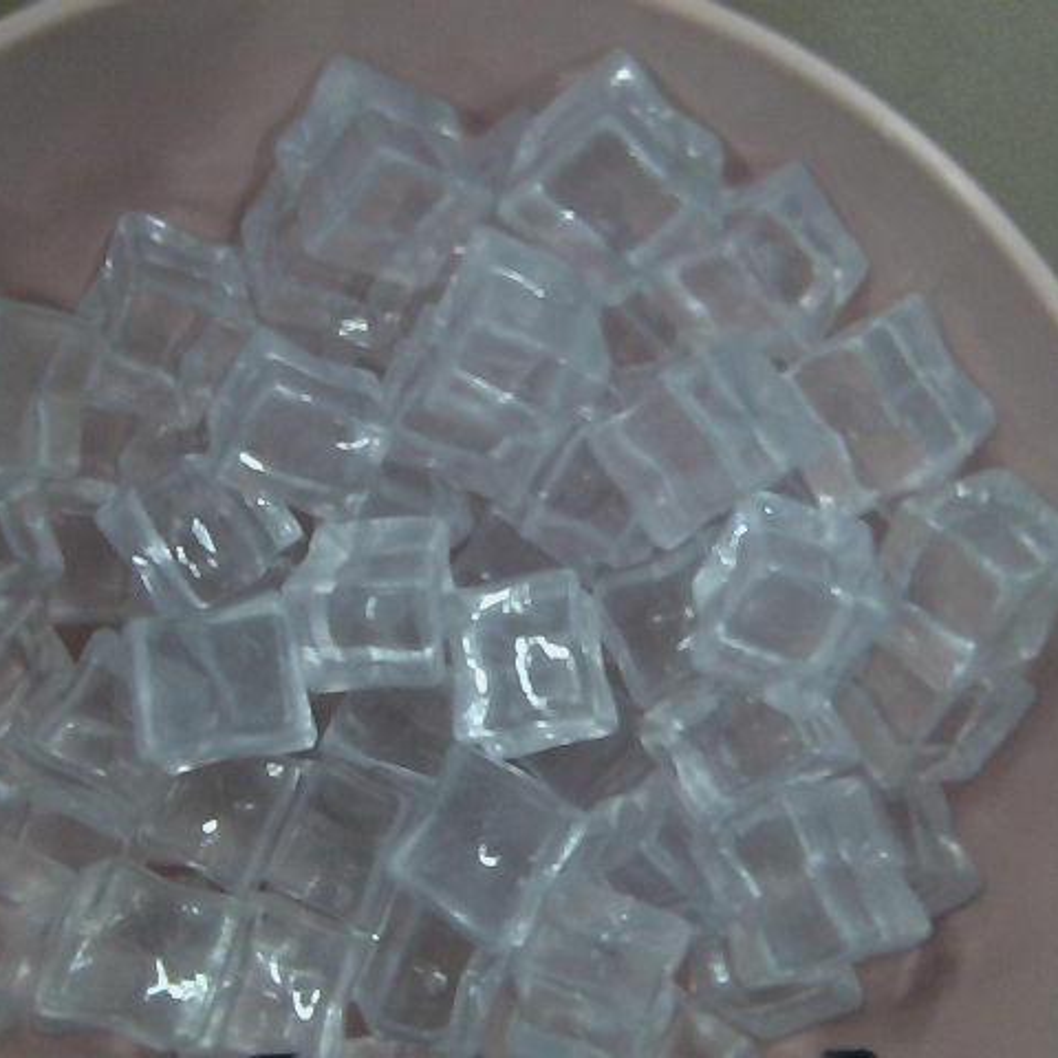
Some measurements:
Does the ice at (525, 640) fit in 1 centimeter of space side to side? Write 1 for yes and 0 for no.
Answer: 0
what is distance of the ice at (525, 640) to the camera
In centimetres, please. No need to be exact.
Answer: 16 centimeters
